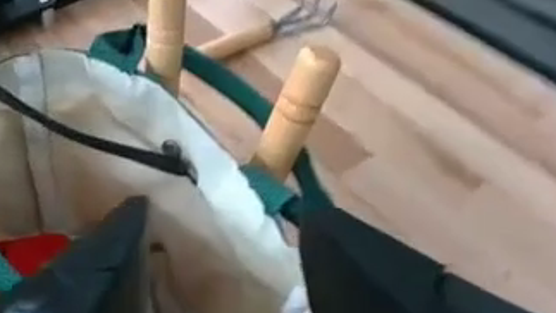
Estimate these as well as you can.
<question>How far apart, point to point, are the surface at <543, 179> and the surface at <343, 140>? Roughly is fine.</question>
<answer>Straight line: 14 cm.</answer>
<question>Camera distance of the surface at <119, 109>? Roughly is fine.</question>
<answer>Estimated at 25 cm.</answer>
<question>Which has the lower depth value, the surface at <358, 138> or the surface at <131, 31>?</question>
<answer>The surface at <131, 31>, by the look of it.</answer>
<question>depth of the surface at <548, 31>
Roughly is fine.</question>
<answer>Close to 218 cm.</answer>
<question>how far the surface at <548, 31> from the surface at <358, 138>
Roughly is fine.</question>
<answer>That's roughly 200 cm.</answer>
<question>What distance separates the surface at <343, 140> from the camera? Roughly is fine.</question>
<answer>44 cm or so.</answer>
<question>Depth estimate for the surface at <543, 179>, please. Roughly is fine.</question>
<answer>Estimated at 44 cm.</answer>
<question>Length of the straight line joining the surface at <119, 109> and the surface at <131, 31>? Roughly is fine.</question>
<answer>~4 cm</answer>
